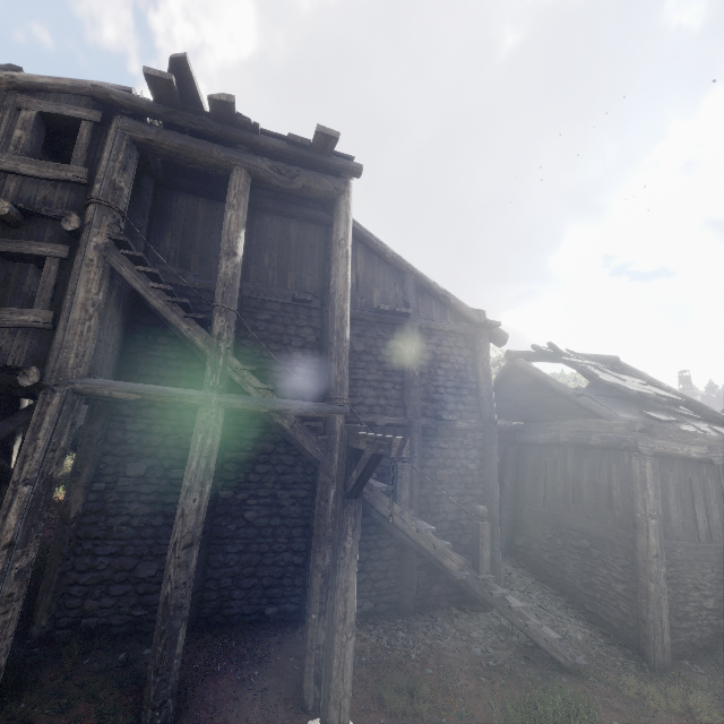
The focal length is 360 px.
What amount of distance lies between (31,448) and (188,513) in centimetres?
253

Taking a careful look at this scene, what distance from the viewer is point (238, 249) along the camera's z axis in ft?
23.6

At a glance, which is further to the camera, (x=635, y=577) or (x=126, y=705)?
(x=635, y=577)

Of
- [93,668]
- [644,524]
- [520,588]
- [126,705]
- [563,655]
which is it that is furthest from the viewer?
[520,588]

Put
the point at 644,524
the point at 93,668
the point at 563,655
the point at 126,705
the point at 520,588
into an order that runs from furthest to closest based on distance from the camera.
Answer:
the point at 520,588
the point at 644,524
the point at 563,655
the point at 93,668
the point at 126,705

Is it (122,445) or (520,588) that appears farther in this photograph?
(520,588)

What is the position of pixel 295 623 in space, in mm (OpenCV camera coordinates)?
(-1492, 5906, 8164)

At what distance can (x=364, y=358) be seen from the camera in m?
9.98

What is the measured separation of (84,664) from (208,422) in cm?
487

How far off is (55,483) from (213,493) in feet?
9.79

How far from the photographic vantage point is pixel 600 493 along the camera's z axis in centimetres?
1009

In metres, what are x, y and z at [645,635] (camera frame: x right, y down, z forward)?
(6.46, 6.23, 8.25)

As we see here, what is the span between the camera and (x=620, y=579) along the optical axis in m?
9.14

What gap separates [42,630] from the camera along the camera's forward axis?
6840mm

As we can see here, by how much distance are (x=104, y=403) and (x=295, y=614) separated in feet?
20.9

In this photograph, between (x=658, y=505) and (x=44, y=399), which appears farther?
(x=658, y=505)

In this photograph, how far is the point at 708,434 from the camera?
10234 millimetres

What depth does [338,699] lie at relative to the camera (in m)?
4.21

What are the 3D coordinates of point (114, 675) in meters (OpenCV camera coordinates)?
(-4.29, 5.45, 6.29)

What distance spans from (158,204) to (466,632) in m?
12.8

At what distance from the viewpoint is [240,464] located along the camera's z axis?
8469 mm

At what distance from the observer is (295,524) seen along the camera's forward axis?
8.62 metres

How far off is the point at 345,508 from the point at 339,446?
782 mm
